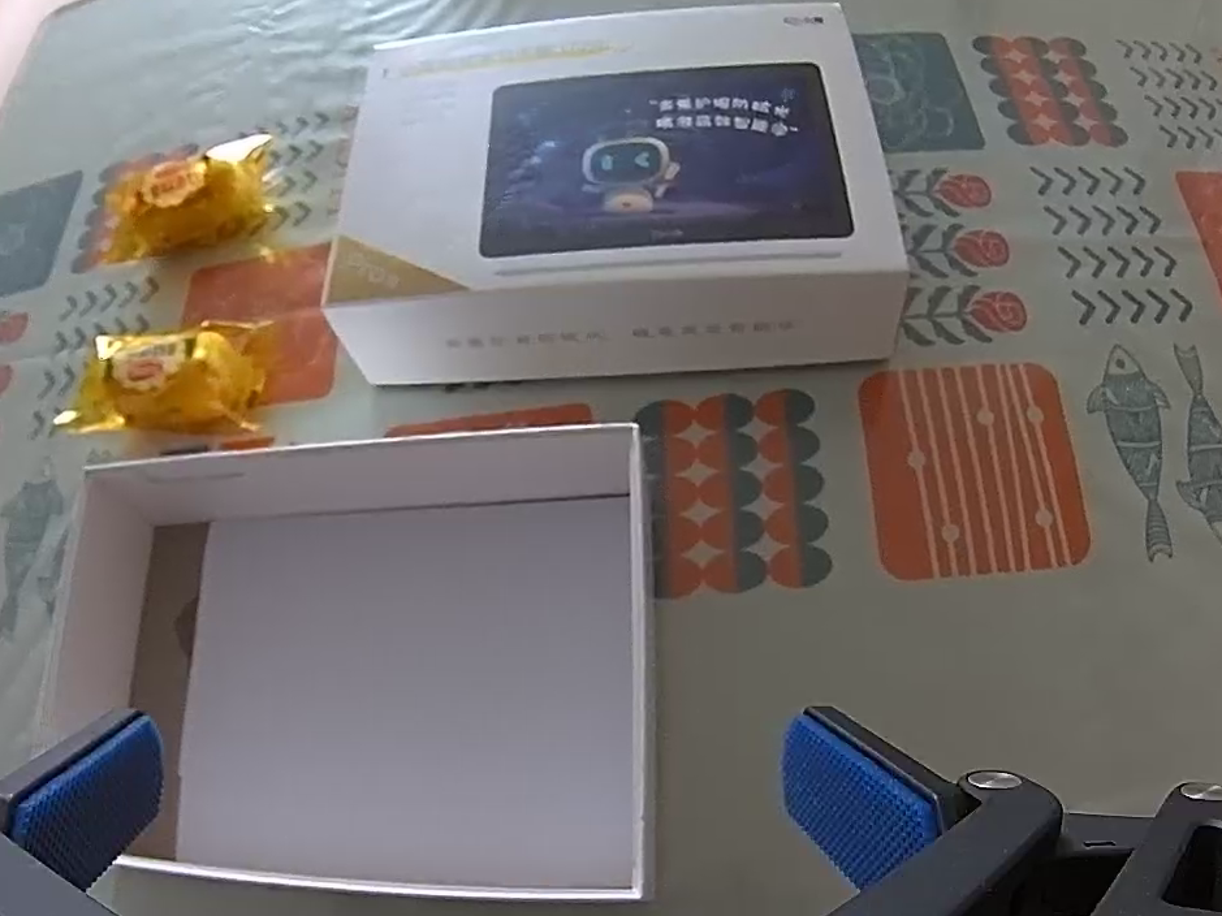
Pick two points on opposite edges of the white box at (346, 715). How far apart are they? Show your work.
Actual span: about 18.8 cm
Opposite edges: (346, 443), (346, 889)
Span in the image = 889 - 443 = 446 px
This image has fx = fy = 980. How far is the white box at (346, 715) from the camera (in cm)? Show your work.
Distance from the camera = focal length * actual span / span in the image = 980 * 18.8 / 446 = 41.3 cm
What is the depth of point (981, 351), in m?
0.409
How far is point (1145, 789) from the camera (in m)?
0.317
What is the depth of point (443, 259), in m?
0.411
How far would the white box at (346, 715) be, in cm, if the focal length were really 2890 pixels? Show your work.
Distance from the camera = focal length * actual span / span in the image = 2890 * 18.8 / 446 = 121.8 cm
